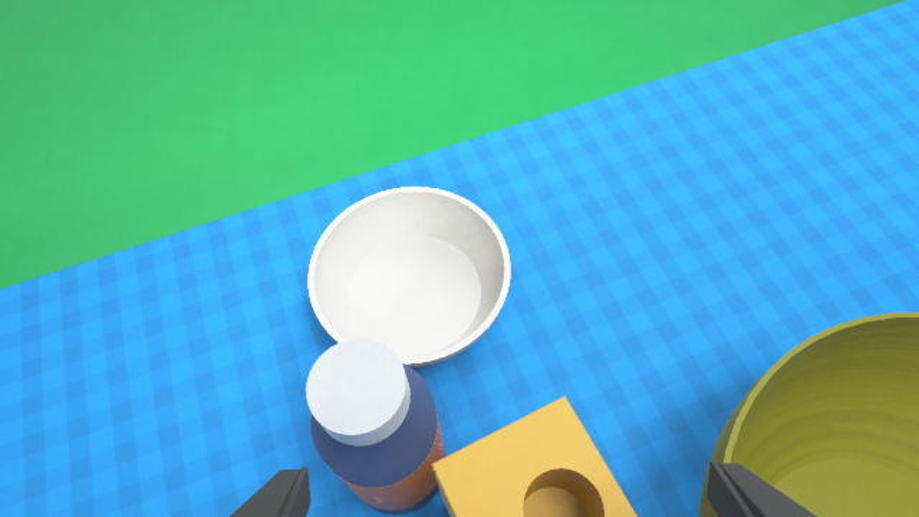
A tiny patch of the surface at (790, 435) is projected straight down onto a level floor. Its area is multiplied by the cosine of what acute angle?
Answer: 48°.
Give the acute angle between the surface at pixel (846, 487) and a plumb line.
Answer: 90°.
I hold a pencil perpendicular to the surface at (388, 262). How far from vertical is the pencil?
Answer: 0°.
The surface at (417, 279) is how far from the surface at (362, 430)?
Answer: 0.150 m.
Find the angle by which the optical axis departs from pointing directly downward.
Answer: 31°.
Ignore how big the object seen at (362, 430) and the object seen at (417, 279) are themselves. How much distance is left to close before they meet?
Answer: 0.015 m.
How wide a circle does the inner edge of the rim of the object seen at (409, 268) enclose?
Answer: 0.092 m.
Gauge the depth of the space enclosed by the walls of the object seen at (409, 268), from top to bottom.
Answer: 0.026 m.
